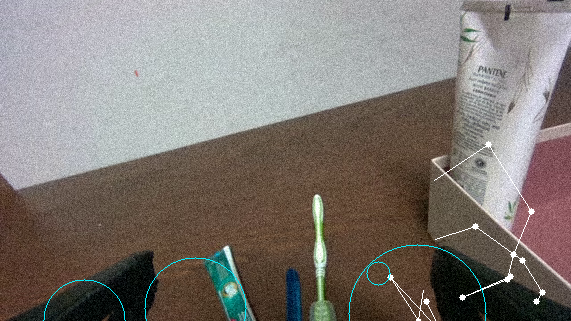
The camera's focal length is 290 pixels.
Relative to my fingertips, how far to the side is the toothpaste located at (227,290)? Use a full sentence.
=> Taken left-right from the claw, the toothpaste located at (227,290) is located 0.058 metres left.
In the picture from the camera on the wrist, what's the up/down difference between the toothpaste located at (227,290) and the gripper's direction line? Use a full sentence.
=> Aligning the fingers with the toothpaste located at (227,290), as seen in the wrist camera, takes a vertical move of 0.161 metres down.
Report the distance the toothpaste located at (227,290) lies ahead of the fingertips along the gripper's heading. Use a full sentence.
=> For the fingertips to be even with the toothpaste located at (227,290), the arm must advance 0.123 metres.
